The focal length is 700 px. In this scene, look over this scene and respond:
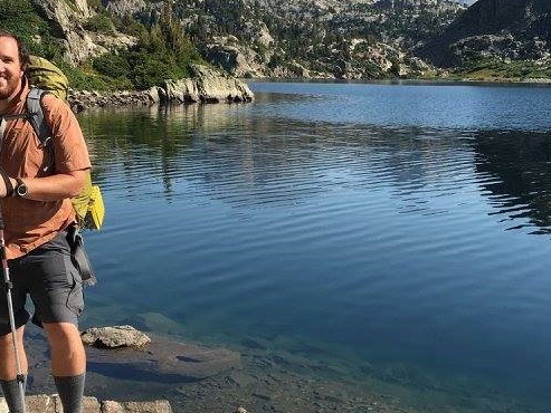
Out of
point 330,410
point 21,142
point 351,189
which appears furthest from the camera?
point 351,189

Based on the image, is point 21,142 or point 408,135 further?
point 408,135

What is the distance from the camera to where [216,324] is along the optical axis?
14153 millimetres

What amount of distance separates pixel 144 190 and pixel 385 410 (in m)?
20.5

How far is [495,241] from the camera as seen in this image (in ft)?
68.3

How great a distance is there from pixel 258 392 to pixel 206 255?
28.3 ft

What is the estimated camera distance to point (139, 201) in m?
26.9

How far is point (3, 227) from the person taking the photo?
6.03m

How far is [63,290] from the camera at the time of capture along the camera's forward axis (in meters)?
6.17

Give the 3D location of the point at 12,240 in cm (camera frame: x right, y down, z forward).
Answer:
(-227, 30, 607)

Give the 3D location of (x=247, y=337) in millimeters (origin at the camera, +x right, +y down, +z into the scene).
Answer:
(-530, 2515, 13395)

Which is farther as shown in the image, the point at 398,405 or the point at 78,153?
the point at 398,405

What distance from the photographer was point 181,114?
77.9 m

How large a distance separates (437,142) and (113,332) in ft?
131

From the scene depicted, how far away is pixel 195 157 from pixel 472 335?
28646mm

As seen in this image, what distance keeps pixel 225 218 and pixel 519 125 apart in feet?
150

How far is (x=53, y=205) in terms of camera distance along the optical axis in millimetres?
6185

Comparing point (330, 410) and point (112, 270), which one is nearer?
point (330, 410)

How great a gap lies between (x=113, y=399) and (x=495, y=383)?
20.2 feet

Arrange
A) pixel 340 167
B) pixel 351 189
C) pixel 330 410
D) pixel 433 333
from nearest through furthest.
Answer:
pixel 330 410 → pixel 433 333 → pixel 351 189 → pixel 340 167

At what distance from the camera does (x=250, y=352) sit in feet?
41.5

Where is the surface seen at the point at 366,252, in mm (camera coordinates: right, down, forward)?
(2545, 1301, 19543)

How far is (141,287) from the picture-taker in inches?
653
